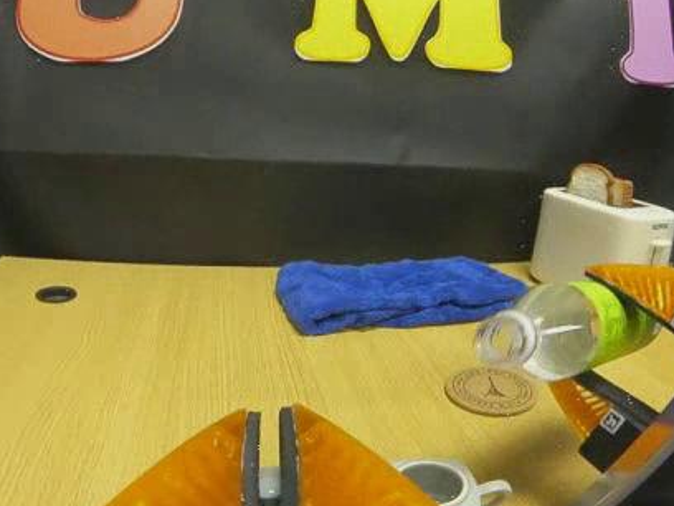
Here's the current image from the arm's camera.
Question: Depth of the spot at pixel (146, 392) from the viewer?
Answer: 16.7 inches

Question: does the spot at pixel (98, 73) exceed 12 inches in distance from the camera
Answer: yes

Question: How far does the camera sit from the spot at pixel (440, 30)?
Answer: 27.9 inches

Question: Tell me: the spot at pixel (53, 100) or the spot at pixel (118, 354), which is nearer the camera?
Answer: the spot at pixel (118, 354)

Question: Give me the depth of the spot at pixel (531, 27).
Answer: 28.4 inches

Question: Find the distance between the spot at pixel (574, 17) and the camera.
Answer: 28.2 inches

